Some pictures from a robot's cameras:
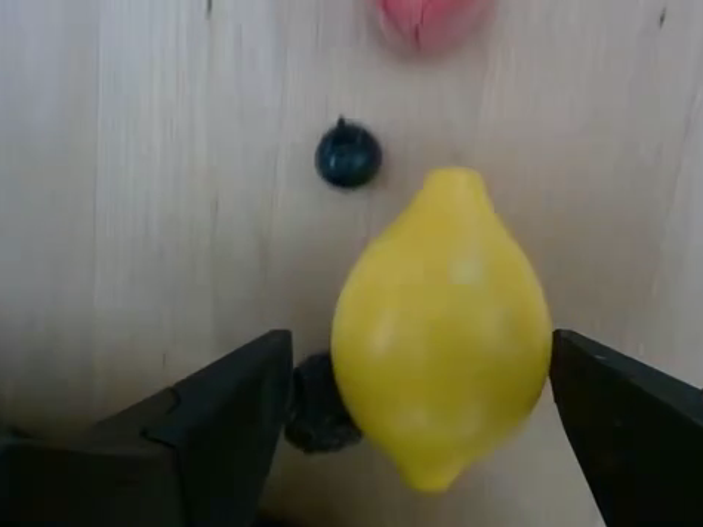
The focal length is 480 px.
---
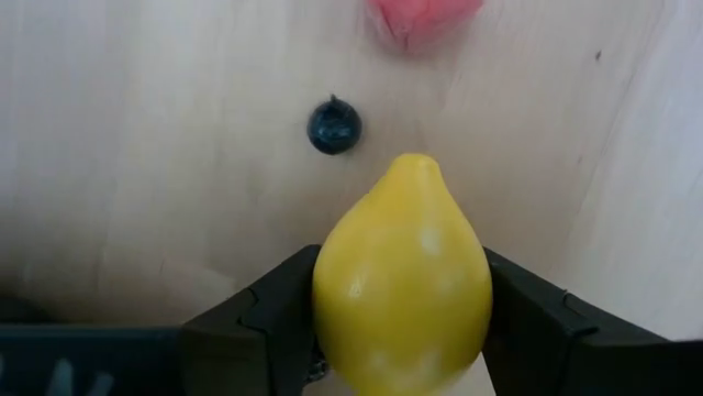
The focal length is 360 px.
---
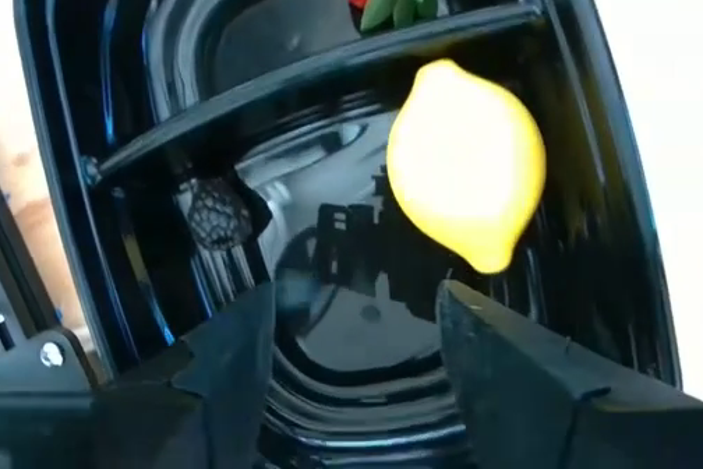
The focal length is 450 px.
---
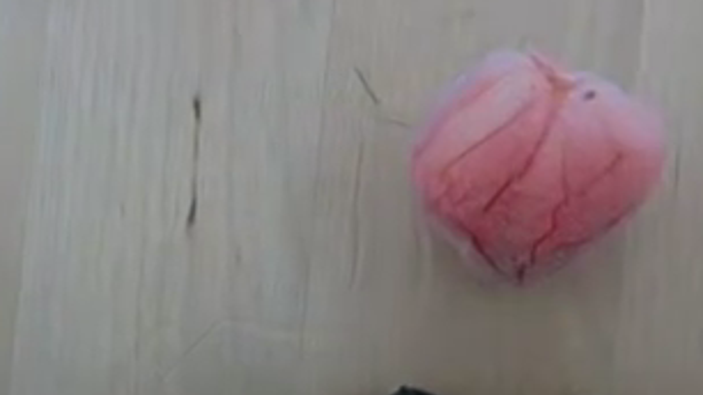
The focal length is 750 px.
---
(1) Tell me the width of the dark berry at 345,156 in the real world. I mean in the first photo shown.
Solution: 0.015 m
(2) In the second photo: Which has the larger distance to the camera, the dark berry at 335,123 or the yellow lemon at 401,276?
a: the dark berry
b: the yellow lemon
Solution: a
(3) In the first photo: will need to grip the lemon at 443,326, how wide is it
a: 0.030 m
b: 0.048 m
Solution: b
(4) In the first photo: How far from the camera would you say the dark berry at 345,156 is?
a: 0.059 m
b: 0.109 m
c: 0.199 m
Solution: b
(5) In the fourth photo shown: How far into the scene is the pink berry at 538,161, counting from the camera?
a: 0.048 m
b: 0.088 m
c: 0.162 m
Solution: b
